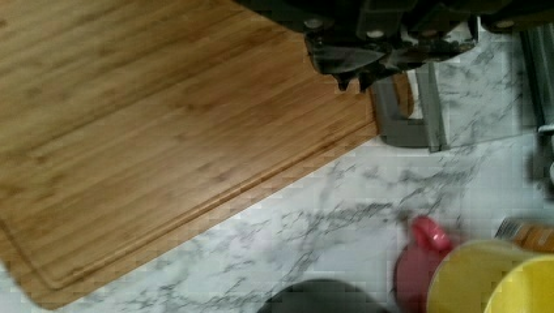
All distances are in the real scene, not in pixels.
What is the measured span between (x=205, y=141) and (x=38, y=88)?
0.500 feet

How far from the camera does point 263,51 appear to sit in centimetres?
39.6

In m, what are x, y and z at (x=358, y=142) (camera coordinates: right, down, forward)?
(0.075, -0.010, 0.403)

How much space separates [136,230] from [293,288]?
15.7cm

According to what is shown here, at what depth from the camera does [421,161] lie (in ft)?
1.42

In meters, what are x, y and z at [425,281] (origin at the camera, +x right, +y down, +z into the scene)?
(0.125, 0.113, 0.356)

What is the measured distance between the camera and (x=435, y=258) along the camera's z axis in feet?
1.16

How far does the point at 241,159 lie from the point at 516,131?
0.31m

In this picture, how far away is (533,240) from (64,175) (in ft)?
1.43

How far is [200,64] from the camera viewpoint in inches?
15.12

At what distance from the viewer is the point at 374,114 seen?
1.338 feet

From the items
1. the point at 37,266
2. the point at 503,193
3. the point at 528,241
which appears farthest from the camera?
the point at 503,193

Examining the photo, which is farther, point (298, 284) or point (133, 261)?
point (298, 284)

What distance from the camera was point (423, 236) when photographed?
0.37 metres

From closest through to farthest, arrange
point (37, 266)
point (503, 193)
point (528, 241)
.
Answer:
point (37, 266) → point (528, 241) → point (503, 193)

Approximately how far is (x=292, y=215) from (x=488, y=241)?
17.5cm

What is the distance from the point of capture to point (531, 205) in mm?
449

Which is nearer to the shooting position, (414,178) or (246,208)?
(246,208)

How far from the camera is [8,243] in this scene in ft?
1.13

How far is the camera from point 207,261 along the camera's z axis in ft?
1.26

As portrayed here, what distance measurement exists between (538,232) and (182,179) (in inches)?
13.47

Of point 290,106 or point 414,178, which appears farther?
point 414,178

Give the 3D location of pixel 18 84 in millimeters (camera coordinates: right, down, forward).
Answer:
(-232, -60, 355)
